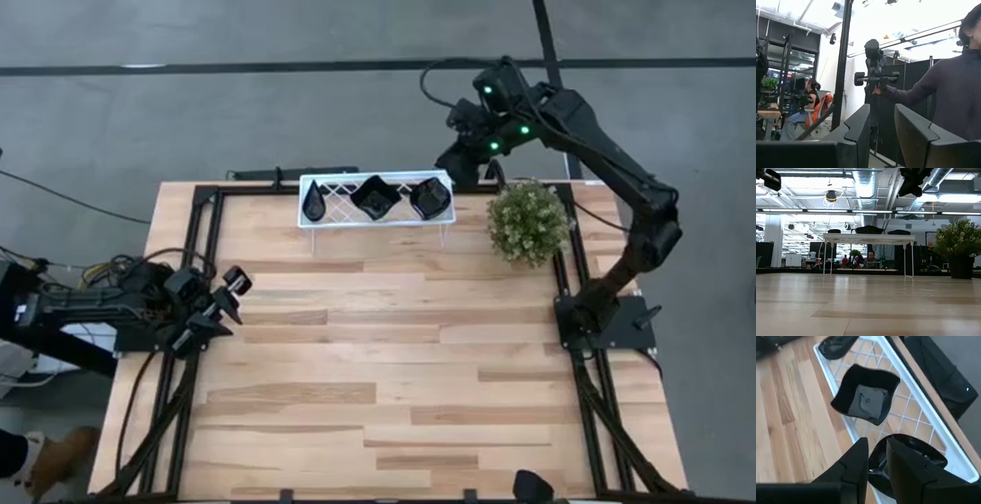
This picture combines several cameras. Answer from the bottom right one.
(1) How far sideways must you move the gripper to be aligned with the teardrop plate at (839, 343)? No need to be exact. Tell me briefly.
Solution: 0.05m to the left, roughly.
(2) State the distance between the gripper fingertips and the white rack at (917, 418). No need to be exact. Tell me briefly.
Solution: Estimated at 0.22m.
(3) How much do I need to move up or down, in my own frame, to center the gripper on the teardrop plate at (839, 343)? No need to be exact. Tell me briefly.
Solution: 0.06m up.
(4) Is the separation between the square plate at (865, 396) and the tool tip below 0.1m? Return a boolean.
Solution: False
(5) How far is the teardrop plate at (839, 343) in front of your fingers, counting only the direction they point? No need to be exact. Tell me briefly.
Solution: 0.29m more.
